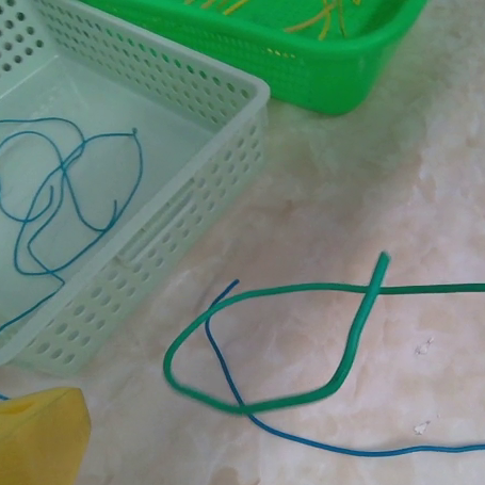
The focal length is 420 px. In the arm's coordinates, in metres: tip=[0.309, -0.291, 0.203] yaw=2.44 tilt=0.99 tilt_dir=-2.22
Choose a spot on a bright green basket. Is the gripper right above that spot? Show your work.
Bright green basket: at (327, 75)
Spot straight below the gripper: (315, 470)
Error right in the image: about 0.021 m
Error up in the image: about 0.279 m
Image right, in the arm's axes = (cos(yaw), sin(yaw)) = (cos(2.44), sin(2.44)) = (-0.764, 0.645)
Image up, in the arm's axes = (-sin(yaw), cos(yaw)) = (-0.645, -0.764)
Move = error right * image right + error up * image up = 0.021 * (-0.764, 0.645) + 0.279 * (-0.645, -0.764) = (-0.196, -0.200) m
Target = tip + move = (0.309, -0.291) + (-0.196, -0.200) = (0.113, -0.491) m
Length of the move = sqrt((-0.196)^2 + (-0.200)^2) = 0.280 m
Lined up (within 0.02 m)? 0.280 >= 0.02, so no
